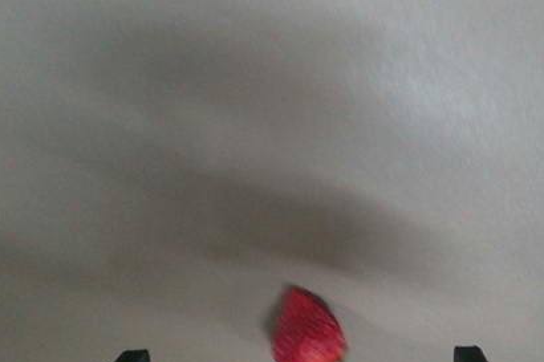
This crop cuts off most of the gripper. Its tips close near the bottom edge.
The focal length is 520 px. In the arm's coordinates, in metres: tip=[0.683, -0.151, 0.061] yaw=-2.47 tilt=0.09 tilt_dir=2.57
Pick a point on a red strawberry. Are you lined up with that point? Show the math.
Red strawberry: pixel (309, 341)
Spot straight below the gripper: (307, 279)
Offset right in the image ≈ 0.001 m
Offset up in the image ≈ -0.016 m
Image right, in the arm's axes = (cos(yaw), sin(yaw)) = (cos(-2.47), sin(-2.47)) = (-0.783, -0.622)
Image up, in the arm's axes = (-sin(yaw), cos(yaw)) = (0.622, -0.783)
Move = offset right × image right + offset up × image up = 0.001 × (-0.783, -0.622) + (-0.016) × (0.622, -0.783) = (-0.011, 0.012) m
New position = tip + move = (0.683, -0.151) + (-0.011, 0.012) = (0.672, -0.139) m
Length of the move = √((-0.011)² + 0.012²) = 0.016 m
Lined up (within 0.02 m)? 0.016 < 0.02, so yes
